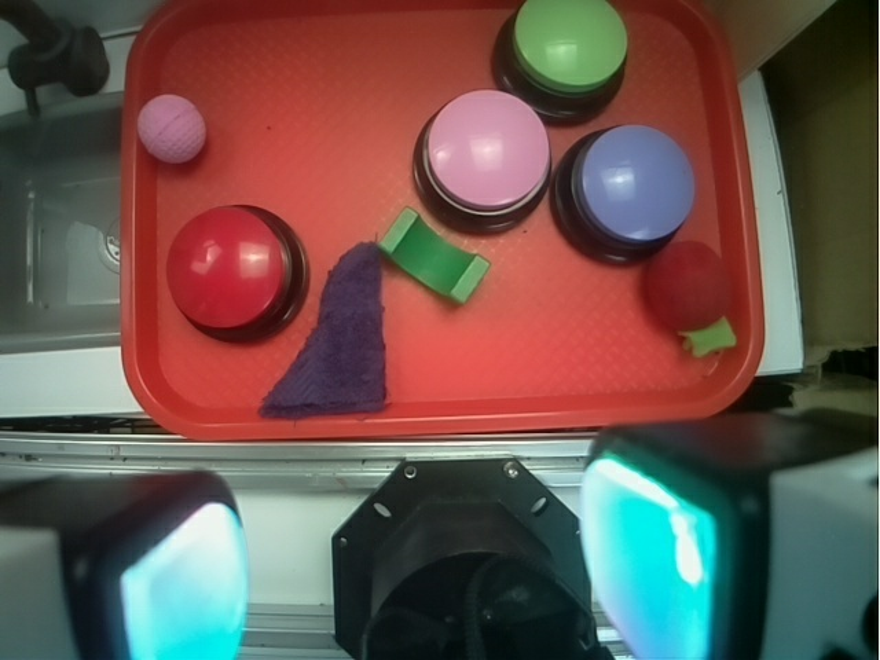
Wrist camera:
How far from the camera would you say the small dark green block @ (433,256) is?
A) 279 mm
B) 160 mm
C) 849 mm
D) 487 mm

A

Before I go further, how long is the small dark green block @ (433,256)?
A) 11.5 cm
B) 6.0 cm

B

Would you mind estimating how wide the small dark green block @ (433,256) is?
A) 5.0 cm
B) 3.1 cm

B

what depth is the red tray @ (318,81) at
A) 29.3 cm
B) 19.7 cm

A

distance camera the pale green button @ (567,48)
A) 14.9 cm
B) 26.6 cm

B

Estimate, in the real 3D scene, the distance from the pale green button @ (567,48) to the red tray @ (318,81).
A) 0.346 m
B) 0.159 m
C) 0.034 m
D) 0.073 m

B

